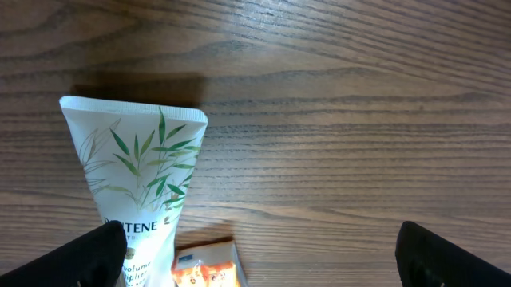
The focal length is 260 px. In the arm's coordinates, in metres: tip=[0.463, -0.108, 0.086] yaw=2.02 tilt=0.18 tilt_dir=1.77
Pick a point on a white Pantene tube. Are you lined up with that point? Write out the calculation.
White Pantene tube: pixel (137, 139)
Spot straight below the gripper: (232, 130)
Error right in the image: about -0.054 m
Error up in the image: about 0.010 m (measured in the arm's xy plane; from this camera angle, the point appears below the landing spot)
Image right, in the arm's axes = (cos(yaw), sin(yaw)) = (cos(2.02), sin(2.02)) = (-0.434, 0.901)
Image up, in the arm's axes = (-sin(yaw), cos(yaw)) = (-0.901, -0.434)
Move = error right * image right + error up * image up = -0.054 * (-0.434, 0.901) + 0.010 * (-0.901, -0.434) = (0.014, -0.053) m
Target = tip + move = (0.463, -0.108) + (0.014, -0.053) = (0.477, -0.161) m
Length of the move = sqrt(0.014^2 + (-0.053)^2) = 0.055 m
Lined up (within 0.02 m)? 0.055 >= 0.02, so no
